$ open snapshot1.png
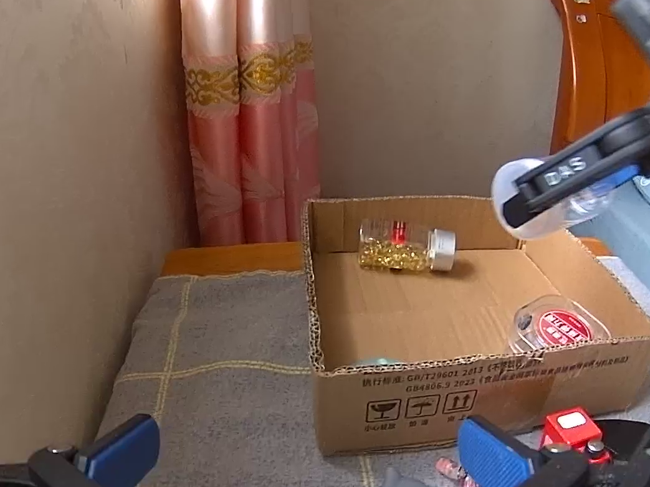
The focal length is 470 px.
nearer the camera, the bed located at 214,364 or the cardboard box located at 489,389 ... the cardboard box
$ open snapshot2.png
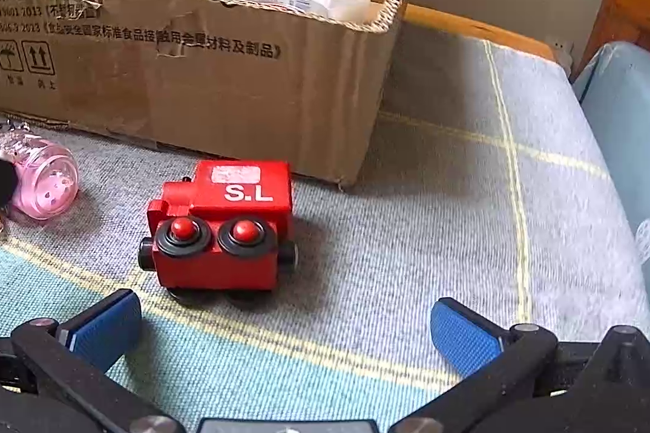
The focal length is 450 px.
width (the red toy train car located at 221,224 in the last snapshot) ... 49 millimetres
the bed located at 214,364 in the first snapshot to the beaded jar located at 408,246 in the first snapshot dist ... 207 millimetres
